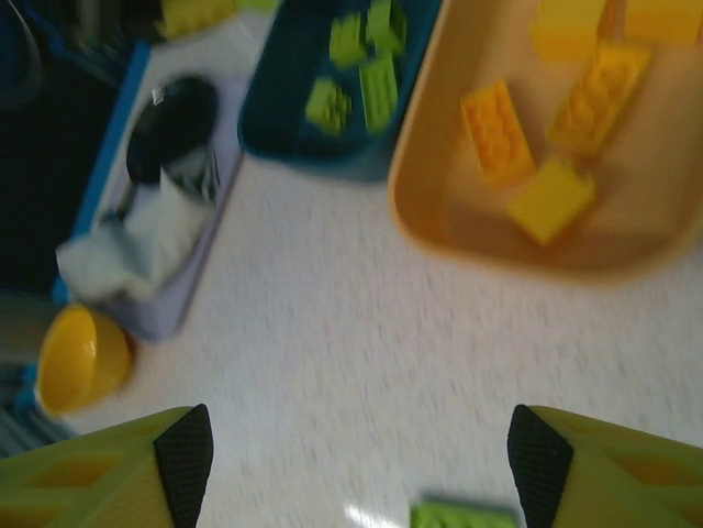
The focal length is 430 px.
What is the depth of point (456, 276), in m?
0.301
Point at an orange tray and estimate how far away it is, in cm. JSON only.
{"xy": [645, 220], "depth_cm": 24.5}
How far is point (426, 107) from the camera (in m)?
0.280
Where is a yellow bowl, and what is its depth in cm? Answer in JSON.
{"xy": [101, 352], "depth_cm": 42.6}
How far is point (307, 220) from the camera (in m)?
0.389
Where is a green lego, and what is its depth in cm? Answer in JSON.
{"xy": [387, 24], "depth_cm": 34.7}
